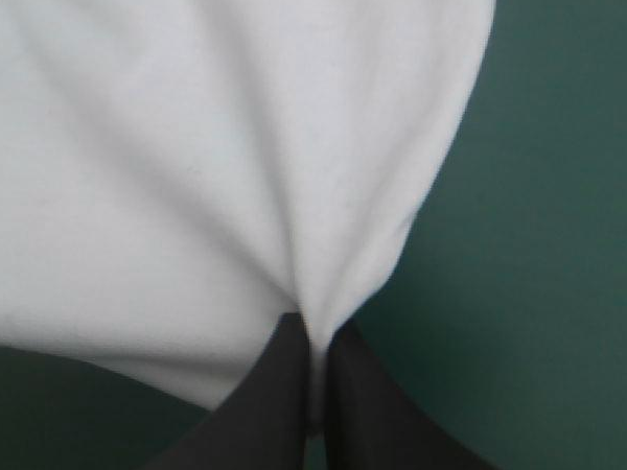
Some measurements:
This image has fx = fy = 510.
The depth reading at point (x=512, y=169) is 0.201 m.
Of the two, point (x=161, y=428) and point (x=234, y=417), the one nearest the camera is point (x=234, y=417).
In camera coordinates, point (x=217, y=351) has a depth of 0.133 m.
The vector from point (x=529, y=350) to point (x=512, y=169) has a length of 0.068 m.
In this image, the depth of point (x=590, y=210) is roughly 0.196 m.
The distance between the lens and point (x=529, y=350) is 0.195 m.
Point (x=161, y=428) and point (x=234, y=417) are 0.149 m apart.
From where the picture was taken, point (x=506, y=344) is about 0.196 m away.
